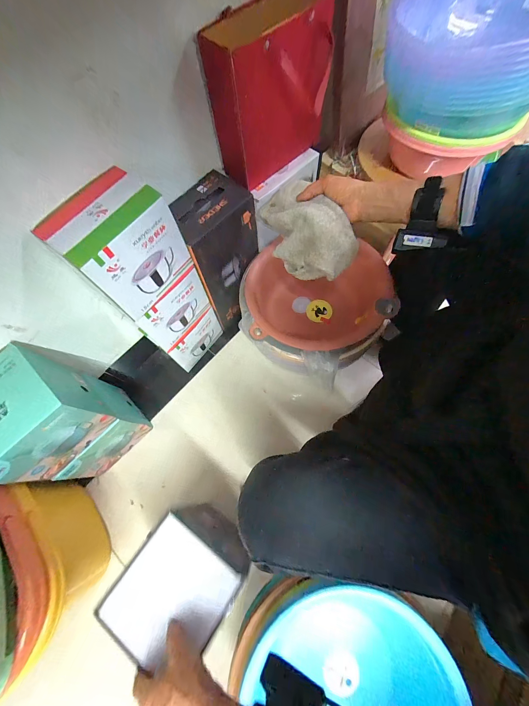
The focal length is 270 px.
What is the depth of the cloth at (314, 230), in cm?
48.6
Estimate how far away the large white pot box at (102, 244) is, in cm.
46.1
